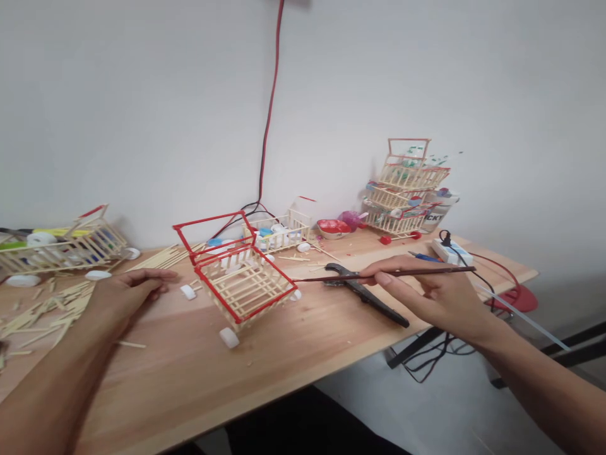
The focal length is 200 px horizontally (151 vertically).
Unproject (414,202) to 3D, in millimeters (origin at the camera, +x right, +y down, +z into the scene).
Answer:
(259, -76, 455)

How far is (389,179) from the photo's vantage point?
0.512m

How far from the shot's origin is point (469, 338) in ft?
0.570

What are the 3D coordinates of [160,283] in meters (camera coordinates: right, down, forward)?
(-0.232, 0.120, 0.331)

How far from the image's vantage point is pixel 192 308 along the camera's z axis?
0.331 m

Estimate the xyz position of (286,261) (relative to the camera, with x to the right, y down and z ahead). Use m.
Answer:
(-0.037, 0.102, 0.455)

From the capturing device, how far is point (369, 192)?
1.892ft

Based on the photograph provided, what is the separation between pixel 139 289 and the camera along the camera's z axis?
0.281 meters

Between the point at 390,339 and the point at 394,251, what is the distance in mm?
282

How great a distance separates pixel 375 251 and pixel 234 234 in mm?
365

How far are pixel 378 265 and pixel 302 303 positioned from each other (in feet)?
0.682

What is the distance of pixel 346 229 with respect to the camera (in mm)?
580

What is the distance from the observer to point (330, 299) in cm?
36.3

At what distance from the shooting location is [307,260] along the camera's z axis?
0.462m

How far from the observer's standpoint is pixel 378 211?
0.581 m

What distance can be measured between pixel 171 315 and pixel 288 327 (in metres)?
0.184

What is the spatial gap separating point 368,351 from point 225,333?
20.1 cm
